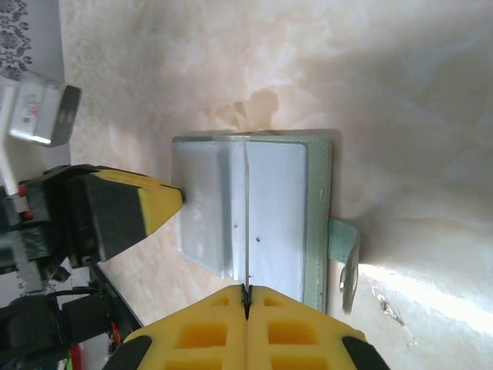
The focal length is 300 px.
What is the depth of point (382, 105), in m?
0.129
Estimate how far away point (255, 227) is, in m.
0.192
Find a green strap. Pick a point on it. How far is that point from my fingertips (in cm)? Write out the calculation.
Where the fingertips would meet: at (248, 302), depth: about 9.3 cm
Green strap: at (347, 254), depth: about 15.1 cm
Forward = object depth - fingertip depth = 15.1 - 9.3 = 5.8 cm
Right of the fingertips: about 4.9 cm
Down from the fingertips: about -0.2 cm
Distance = sqrt(forward^2 + right^2 + down^2) = sqrt(5.8^2 + 4.9^2 + (-0.2)^2) = 7.6 cm
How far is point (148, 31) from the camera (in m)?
0.281
